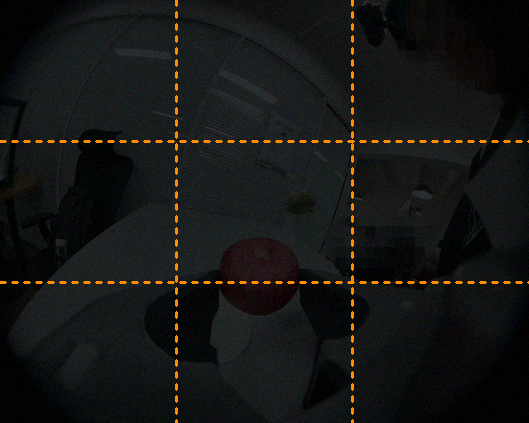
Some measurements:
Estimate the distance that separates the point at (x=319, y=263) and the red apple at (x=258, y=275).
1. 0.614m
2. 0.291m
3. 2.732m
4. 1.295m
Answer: 1. 0.614m
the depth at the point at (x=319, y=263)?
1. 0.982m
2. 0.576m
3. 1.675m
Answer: 2. 0.576m
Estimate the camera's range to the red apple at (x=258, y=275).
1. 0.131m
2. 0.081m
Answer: 2. 0.081m
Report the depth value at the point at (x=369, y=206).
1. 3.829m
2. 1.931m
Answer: 1. 3.829m
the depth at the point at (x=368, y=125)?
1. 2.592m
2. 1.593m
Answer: 2. 1.593m
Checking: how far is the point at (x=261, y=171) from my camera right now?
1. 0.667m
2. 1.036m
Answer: 2. 1.036m
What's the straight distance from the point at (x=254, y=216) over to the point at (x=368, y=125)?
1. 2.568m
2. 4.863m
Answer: 1. 2.568m
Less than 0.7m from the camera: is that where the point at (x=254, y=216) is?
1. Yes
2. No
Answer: 2. No
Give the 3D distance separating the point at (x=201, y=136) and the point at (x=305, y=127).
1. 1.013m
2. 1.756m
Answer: 1. 1.013m
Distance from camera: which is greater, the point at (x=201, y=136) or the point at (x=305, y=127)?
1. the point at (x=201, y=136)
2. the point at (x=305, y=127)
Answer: 2. the point at (x=305, y=127)
